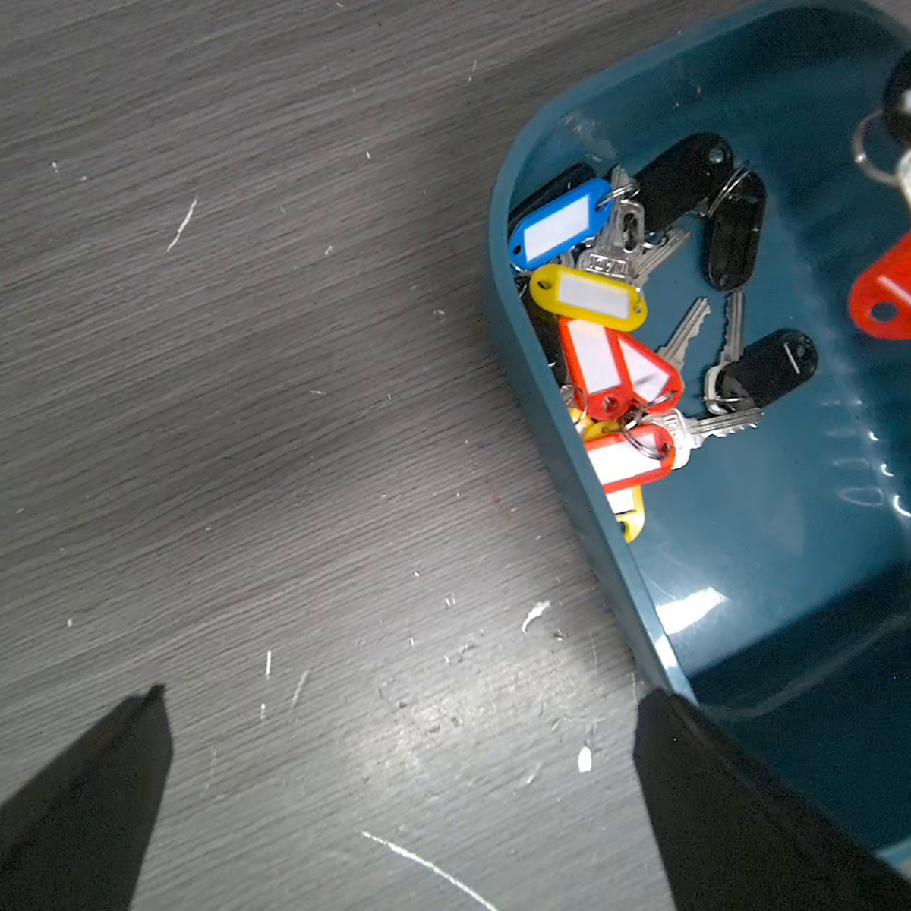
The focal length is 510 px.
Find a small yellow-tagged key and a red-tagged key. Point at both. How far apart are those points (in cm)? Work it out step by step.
Small yellow-tagged key: pixel (579, 295), depth ≈ 20.5 cm
Red-tagged key: pixel (589, 346), depth ≈ 21.0 cm
Gap across the image ≈ 1.9 cm
Depth gap = 21.0 - 20.5 = 0.5 cm
Distance = sqrt(gap across the image^2 + depth gap^2) = sqrt(1.9^2 + 0.5^2) = 2.0 cm
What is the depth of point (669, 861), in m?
0.085
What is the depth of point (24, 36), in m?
0.213
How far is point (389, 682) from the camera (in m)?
0.211
